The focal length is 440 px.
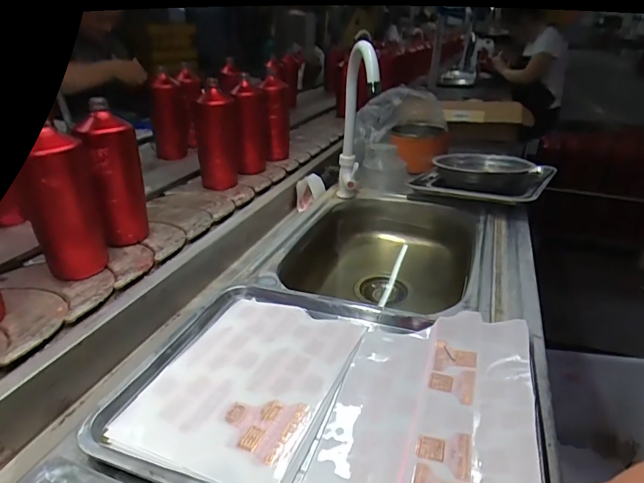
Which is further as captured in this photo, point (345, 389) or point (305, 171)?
point (305, 171)

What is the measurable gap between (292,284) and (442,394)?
1.949 ft

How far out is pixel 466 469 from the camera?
1.177 feet

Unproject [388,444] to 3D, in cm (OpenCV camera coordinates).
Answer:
(5.8, 18.0, 38.5)

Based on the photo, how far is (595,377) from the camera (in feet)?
3.738

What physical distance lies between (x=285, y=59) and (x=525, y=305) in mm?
1239

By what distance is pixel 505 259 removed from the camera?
2.264 feet

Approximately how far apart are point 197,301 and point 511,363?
434 millimetres

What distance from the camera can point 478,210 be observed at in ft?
2.829

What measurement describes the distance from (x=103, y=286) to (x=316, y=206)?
1.612ft

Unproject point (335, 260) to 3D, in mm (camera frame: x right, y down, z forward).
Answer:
(31, 44, 992)

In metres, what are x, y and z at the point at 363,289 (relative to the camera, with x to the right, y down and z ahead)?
(0.072, 0.085, 0.762)

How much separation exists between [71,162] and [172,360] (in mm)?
293

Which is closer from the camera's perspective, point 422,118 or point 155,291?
point 155,291

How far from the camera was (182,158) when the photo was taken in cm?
110.2

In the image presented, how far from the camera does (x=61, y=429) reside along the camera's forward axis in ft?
1.475

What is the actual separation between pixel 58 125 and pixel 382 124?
842 millimetres

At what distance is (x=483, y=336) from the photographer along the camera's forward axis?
1.615ft

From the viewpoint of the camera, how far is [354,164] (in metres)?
0.875

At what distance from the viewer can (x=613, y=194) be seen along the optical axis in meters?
2.051

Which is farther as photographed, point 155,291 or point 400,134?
point 400,134

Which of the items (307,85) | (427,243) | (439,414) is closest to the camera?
(439,414)

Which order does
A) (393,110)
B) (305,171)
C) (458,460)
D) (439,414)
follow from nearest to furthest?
1. (458,460)
2. (439,414)
3. (305,171)
4. (393,110)
